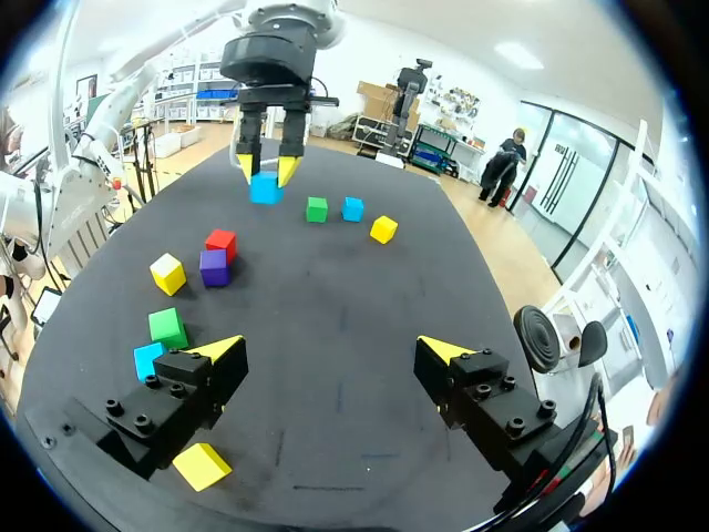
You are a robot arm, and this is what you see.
From where this photo was taken, how far away is pixel (259, 102)? Tell me briefly. Maybe 19.7 cm.
I want to know how far pixel (495, 233) is from the camera. Answer in a sentence. It's roughly 255.5 cm from the lens.
Depth ordering question: pixel (442, 264) in front of pixel (171, 270) relative to the camera? No
Okay, pixel (360, 421) versus pixel (221, 89): which one's closer to the camera? Tell me briefly. Pixel (360, 421).
Tell me how far into the scene pixel (447, 141) sits, measured from the camera. Answer in a sentence. It's 374.9 cm away.
